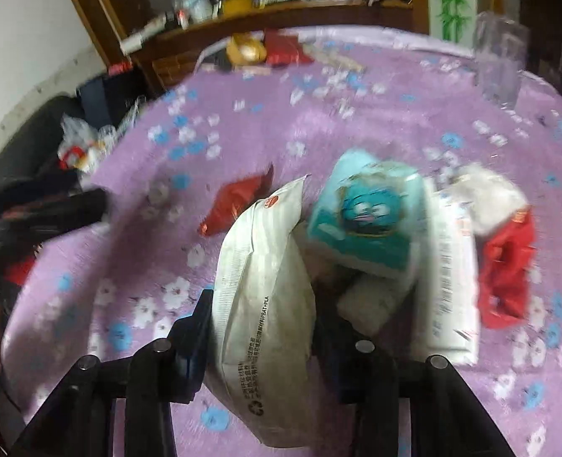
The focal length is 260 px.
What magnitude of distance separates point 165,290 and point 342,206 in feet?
0.49

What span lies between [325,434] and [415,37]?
0.69 metres

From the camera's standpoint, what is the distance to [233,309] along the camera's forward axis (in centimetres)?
9.8

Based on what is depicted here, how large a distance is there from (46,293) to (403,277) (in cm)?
35.9

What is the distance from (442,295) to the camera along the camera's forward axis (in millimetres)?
119

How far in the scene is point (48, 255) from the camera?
24.0 cm

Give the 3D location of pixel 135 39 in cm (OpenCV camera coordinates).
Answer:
(-60.4, -82.2, 74.3)

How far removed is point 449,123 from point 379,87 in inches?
4.61

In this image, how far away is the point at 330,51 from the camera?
419 millimetres

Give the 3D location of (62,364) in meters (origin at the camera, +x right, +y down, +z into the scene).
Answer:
(-0.209, 0.134, 0.154)

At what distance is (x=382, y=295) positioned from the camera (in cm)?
13.2

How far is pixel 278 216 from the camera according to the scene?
0.12 metres

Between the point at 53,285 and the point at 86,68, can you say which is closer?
the point at 53,285

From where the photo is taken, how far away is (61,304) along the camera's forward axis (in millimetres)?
194

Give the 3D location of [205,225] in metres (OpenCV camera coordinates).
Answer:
(-0.065, -0.003, 0.216)

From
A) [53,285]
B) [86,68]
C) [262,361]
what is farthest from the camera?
[86,68]

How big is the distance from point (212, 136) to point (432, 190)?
25.7 centimetres

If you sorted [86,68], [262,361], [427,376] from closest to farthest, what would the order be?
[427,376] → [262,361] → [86,68]

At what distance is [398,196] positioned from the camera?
13.6 centimetres

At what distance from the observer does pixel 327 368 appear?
0.252 ft

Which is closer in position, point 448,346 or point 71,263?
point 448,346

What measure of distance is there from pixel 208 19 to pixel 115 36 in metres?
0.77
